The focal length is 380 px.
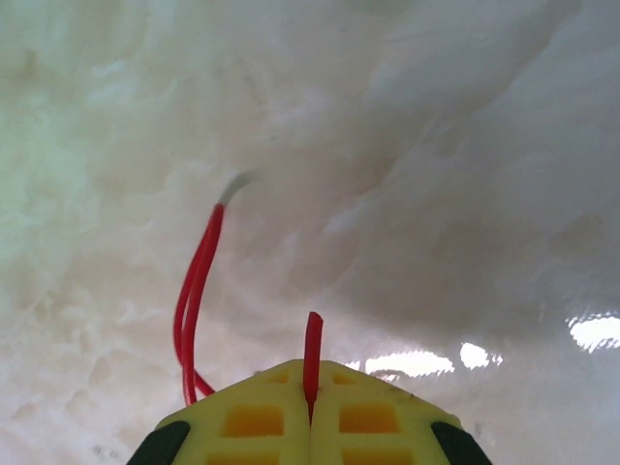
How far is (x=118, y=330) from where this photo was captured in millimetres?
141

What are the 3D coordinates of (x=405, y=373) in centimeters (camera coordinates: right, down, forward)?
(2.7, 3.9, 10.8)

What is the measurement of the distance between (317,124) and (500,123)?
1.70 inches

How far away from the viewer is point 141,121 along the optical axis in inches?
4.53

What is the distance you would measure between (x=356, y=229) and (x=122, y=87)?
0.271 feet

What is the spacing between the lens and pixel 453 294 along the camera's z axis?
98 millimetres

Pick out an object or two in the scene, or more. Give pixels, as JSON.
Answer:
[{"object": "thin red cable", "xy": [195, 292]}]

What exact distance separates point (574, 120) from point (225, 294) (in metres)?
0.102

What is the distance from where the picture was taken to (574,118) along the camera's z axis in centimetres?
8.0

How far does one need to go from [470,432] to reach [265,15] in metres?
0.125

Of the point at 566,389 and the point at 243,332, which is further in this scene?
the point at 243,332

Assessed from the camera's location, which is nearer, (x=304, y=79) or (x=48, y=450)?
(x=304, y=79)

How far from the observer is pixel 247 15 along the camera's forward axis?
0.318 ft

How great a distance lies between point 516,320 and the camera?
0.094 m

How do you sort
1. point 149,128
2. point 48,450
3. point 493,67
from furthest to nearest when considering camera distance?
point 48,450 > point 149,128 > point 493,67

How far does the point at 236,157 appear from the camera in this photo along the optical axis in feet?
0.354

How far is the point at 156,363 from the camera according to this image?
0.139m

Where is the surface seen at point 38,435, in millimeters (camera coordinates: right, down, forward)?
(-127, 93, 176)
